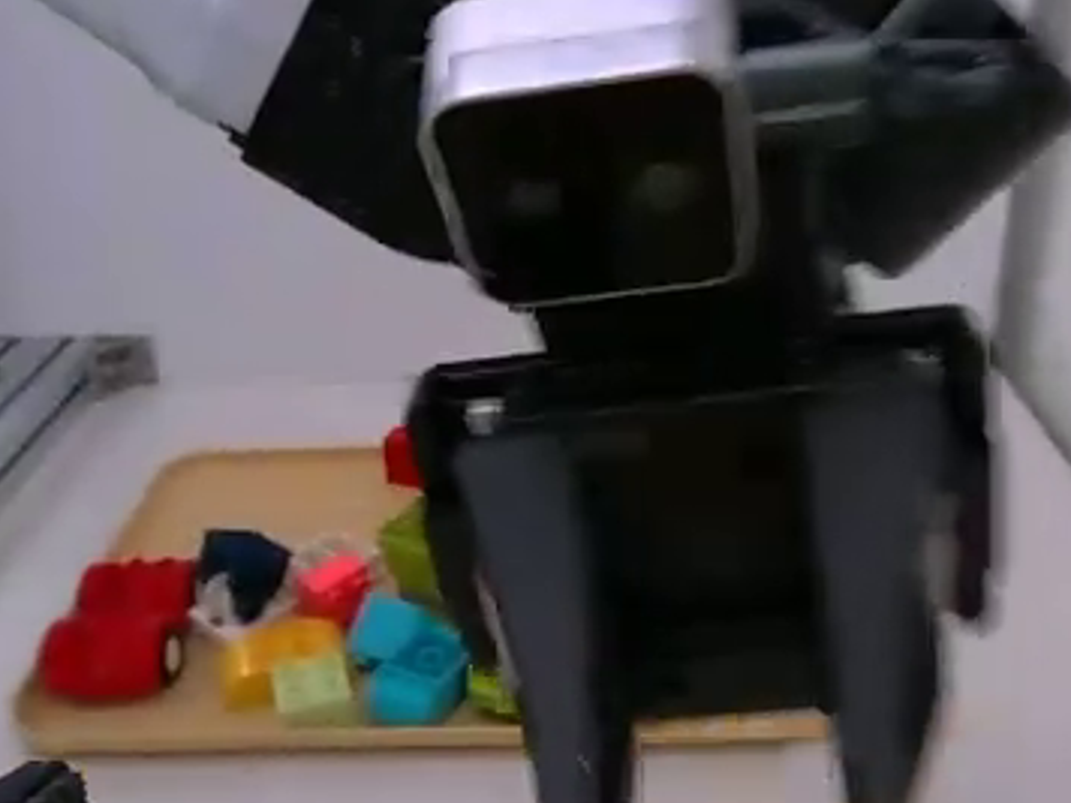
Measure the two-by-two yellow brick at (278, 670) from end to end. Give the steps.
Physical size ≈ 5.9 cm
Edges: (221, 670), (347, 670)
Size in the image = 347 - 221 = 126 px
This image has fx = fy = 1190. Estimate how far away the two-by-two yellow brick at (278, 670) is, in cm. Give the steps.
Distance = focal length · physical size / size in the image = 1190 · 5.9 / 126 = 55.7 cm
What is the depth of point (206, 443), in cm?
79.7
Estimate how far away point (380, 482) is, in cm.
73.9
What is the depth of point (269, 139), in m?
0.25
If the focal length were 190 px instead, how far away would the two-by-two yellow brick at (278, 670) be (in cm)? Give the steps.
Distance = focal length · physical size / size in the image = 190 · 5.9 / 126 = 8.9 cm
